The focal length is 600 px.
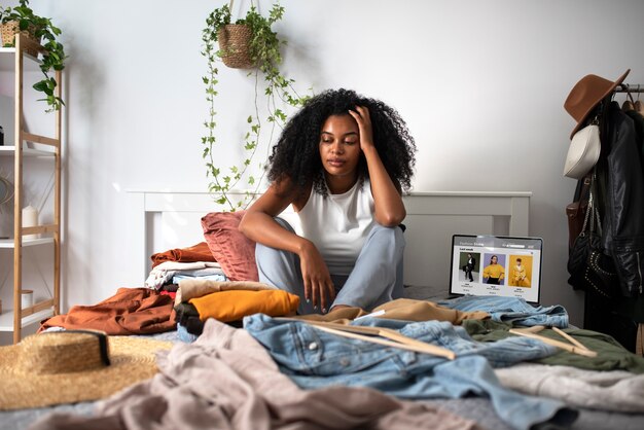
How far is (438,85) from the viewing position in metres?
2.66

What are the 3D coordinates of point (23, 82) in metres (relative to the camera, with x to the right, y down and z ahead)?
(-1.37, -0.61, 2.77)

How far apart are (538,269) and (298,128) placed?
102 cm

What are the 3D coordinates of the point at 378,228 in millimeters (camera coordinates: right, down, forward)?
(176, 44, 1903)

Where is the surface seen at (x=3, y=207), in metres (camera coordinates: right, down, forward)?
(-1.50, -0.04, 2.86)

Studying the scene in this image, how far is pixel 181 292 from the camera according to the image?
145cm

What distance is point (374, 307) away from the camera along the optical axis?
175cm

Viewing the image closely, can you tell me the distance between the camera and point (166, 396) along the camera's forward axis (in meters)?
0.89

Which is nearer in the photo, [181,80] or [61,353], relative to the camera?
[61,353]

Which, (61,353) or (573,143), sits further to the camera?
(573,143)

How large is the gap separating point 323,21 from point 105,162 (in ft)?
3.88

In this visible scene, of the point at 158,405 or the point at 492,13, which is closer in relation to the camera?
the point at 158,405

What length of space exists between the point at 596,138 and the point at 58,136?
7.53 ft

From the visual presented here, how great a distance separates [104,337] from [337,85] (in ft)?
5.99

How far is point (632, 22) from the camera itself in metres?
2.59

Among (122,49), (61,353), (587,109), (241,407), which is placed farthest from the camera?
(122,49)

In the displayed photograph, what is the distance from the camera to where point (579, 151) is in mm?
2299

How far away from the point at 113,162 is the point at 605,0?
2285 millimetres

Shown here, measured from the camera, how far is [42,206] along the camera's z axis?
2832 mm

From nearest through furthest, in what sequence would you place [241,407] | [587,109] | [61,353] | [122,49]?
[241,407], [61,353], [587,109], [122,49]

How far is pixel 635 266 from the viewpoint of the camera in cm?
211

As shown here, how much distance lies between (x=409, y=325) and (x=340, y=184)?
935 mm

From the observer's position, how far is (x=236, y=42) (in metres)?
2.58
